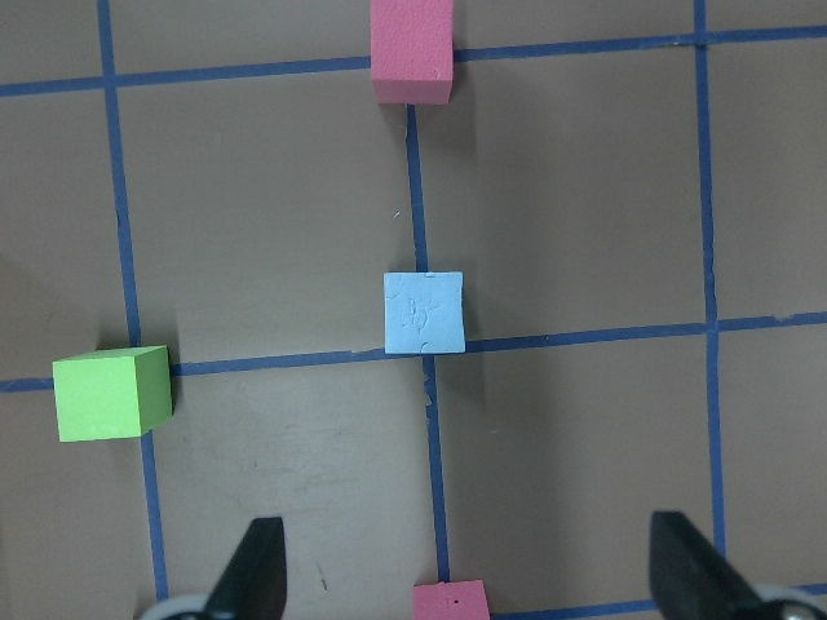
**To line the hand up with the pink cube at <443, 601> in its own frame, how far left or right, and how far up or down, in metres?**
0.007 metres to the right and 0.214 metres down

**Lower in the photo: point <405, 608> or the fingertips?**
point <405, 608>

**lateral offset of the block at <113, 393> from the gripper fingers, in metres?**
0.235 metres to the left

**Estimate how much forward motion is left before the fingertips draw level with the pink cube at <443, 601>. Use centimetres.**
30.6 centimetres

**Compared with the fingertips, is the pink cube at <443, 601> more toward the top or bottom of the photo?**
bottom

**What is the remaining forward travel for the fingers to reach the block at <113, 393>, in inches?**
10.7 inches

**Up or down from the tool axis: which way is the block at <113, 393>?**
down

